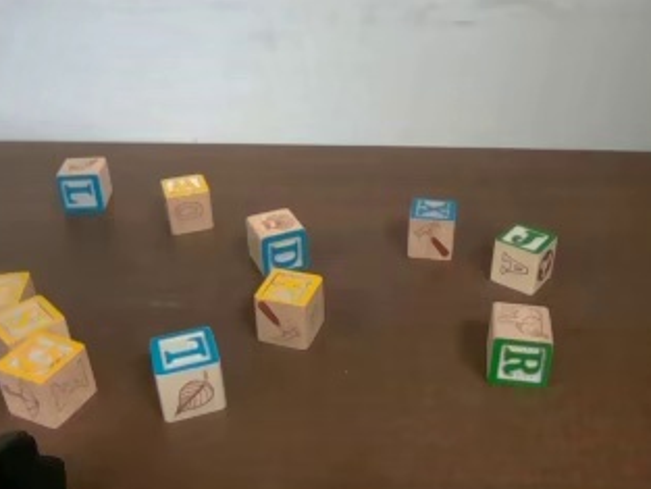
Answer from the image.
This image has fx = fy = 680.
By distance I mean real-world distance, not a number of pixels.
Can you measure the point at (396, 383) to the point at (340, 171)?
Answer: 26.4 centimetres.
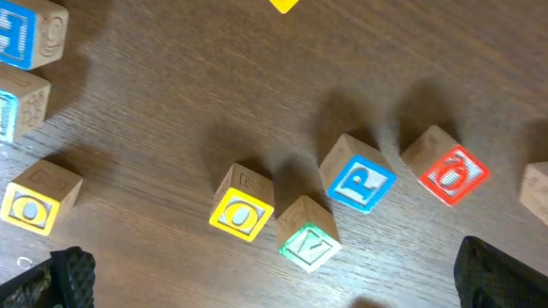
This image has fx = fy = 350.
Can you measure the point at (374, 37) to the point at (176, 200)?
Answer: 16.5 centimetres.
